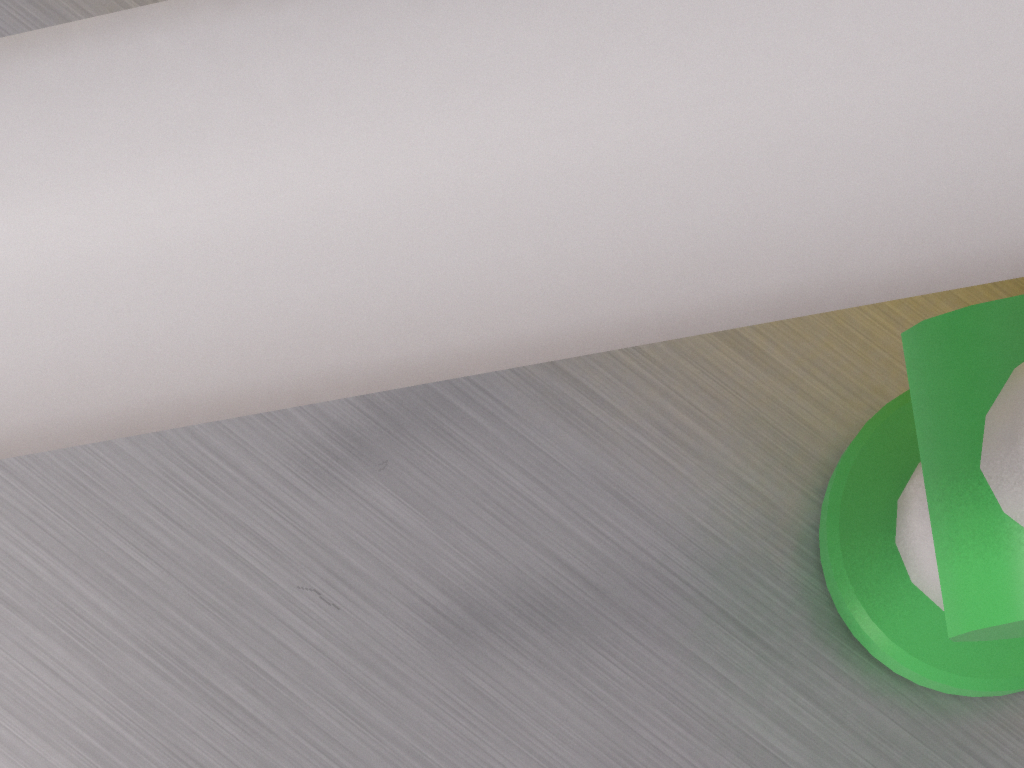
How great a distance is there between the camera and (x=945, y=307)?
116.9cm

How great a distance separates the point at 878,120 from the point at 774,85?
0.050 feet

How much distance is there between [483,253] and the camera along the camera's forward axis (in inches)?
18.04

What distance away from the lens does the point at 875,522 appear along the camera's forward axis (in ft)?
3.676

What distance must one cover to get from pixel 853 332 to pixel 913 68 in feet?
2.418

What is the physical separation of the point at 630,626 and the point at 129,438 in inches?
7.65

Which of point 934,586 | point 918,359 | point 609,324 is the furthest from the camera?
point 934,586

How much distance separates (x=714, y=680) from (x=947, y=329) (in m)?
0.241

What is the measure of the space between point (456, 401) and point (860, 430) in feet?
0.485

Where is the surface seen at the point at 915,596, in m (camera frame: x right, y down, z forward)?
(0.141, 0.074, 1.116)

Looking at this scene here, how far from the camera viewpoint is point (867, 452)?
112.5 cm

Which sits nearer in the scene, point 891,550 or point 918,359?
point 918,359

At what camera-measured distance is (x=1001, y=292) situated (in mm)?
1170

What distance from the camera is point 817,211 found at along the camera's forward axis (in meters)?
0.446

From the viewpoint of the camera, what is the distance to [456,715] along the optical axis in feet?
3.753

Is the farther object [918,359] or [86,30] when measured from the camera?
[918,359]

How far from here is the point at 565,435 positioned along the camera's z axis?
1161mm

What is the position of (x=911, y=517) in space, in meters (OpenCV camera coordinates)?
(0.135, 0.045, 1.077)

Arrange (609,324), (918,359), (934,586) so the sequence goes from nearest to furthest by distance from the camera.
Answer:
(609,324) → (918,359) → (934,586)

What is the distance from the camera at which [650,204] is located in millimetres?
450

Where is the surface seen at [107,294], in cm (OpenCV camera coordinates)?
(-6.0, -1.3, 47.5)

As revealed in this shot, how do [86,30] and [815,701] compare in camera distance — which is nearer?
[86,30]

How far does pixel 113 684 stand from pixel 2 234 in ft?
2.246
